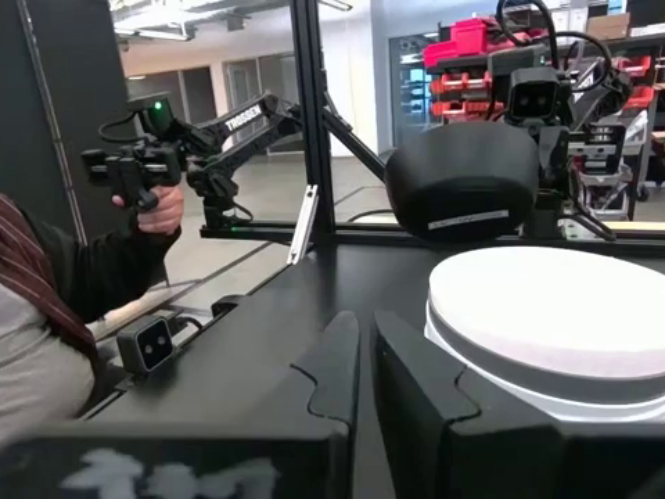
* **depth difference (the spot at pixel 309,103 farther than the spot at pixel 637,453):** 71.1 cm
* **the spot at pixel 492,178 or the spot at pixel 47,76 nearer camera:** The spot at pixel 492,178
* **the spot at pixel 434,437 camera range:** 6.3 cm
